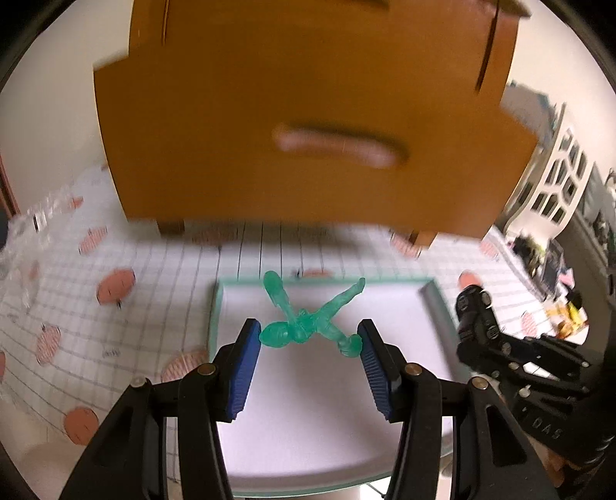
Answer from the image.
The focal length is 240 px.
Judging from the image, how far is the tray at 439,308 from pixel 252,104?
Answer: 32.7 centimeters
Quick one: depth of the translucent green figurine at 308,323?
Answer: 12.0 centimeters
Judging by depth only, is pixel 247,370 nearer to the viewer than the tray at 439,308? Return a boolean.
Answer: true
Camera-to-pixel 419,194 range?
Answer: 18.8 centimeters
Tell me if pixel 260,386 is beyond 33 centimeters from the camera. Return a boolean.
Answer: false
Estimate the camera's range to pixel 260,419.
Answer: 18.2 centimeters
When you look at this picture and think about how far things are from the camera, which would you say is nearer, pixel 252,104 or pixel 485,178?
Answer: pixel 252,104
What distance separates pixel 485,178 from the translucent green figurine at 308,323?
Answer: 20.8 centimeters
